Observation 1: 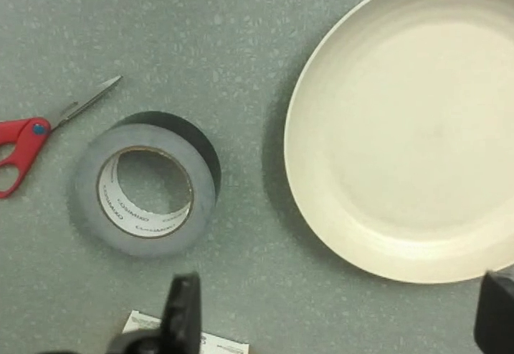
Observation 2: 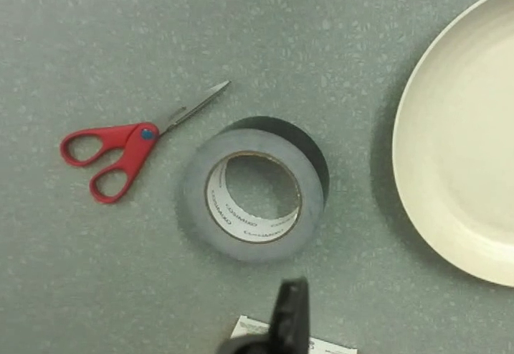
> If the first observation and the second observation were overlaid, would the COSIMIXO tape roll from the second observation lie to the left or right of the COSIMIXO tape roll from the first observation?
right
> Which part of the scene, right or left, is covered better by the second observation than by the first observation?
left
